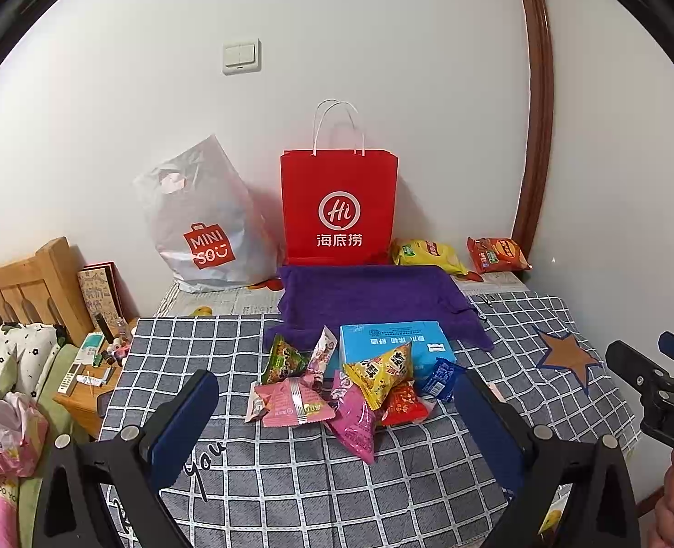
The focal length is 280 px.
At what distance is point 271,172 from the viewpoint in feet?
2.046

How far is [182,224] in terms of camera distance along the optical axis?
48.6cm

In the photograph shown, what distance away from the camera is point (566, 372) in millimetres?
356

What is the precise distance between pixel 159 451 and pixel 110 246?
868mm

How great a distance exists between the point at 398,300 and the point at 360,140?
14.92 inches

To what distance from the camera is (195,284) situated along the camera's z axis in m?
0.565

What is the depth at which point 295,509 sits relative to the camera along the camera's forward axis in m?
0.220

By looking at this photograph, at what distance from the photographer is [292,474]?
0.253 m

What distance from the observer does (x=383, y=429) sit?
0.314 metres

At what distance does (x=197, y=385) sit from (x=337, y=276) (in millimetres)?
519

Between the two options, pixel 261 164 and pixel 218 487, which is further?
pixel 261 164

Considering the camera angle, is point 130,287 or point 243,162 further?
point 130,287

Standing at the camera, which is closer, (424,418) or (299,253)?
(424,418)

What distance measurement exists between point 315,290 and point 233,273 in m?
0.178

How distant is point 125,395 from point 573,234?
1.027 metres

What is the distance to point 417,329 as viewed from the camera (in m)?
0.398

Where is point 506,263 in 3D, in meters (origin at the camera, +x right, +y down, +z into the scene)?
(0.466, -0.036, 0.676)

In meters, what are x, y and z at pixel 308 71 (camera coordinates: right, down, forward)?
(-0.063, -0.462, 0.515)

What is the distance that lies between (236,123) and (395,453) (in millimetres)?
691

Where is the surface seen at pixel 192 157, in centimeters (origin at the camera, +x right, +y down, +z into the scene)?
(-24.0, -19.8, 39.7)

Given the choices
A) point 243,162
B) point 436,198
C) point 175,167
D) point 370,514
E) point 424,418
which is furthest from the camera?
point 436,198

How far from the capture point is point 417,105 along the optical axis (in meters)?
0.577

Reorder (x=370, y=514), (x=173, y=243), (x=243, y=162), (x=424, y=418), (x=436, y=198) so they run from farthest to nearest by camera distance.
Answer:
(x=436, y=198) > (x=243, y=162) > (x=173, y=243) > (x=424, y=418) > (x=370, y=514)
